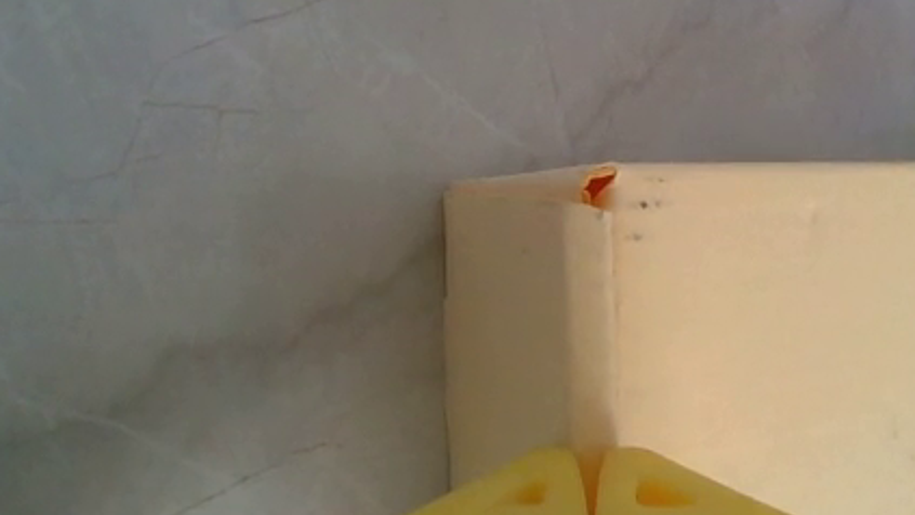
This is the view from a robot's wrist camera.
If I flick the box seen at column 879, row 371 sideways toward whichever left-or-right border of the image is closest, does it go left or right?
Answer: Right.
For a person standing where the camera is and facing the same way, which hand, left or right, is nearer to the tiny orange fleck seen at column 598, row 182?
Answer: Right.
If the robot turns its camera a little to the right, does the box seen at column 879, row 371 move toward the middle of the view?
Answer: Yes.
